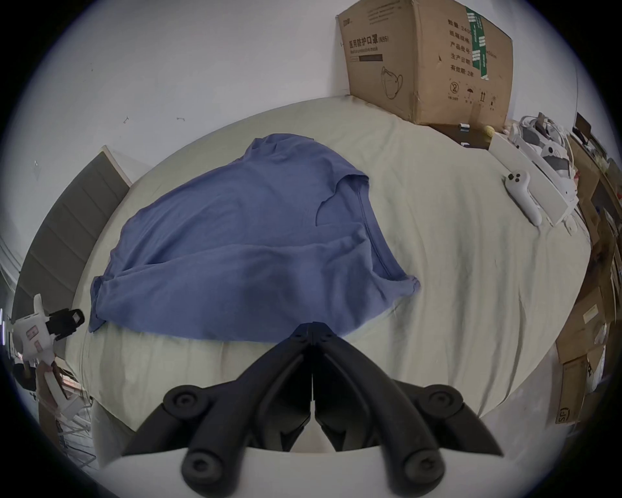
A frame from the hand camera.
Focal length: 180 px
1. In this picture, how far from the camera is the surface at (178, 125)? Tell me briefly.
Around 68.6 cm.
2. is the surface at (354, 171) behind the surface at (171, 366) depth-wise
yes
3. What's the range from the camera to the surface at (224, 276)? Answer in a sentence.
The surface at (224, 276) sits about 20.2 cm away.
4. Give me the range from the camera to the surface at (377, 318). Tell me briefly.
About 15.6 cm from the camera.
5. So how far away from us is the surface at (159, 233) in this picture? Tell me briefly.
30.7 cm.
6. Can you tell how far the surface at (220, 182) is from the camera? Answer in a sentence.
The camera is 35.9 cm from the surface at (220, 182).
